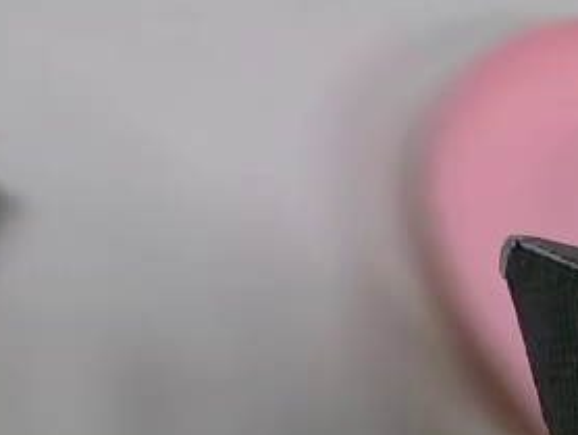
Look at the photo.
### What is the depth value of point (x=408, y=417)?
19.7 centimeters

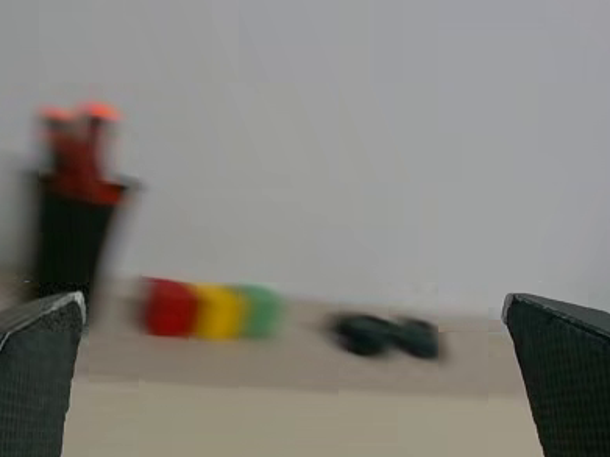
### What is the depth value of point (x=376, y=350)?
63.1 centimeters

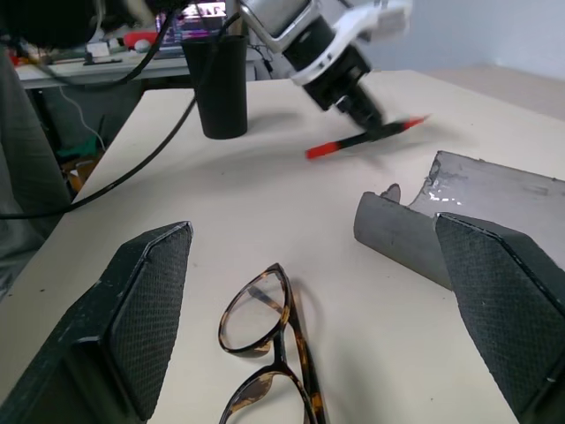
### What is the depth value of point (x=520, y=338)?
6.6 centimeters

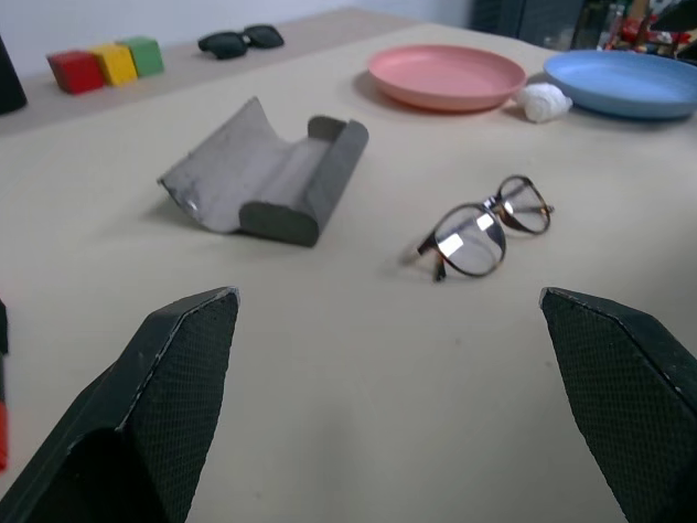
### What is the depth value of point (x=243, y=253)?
28.3 centimeters

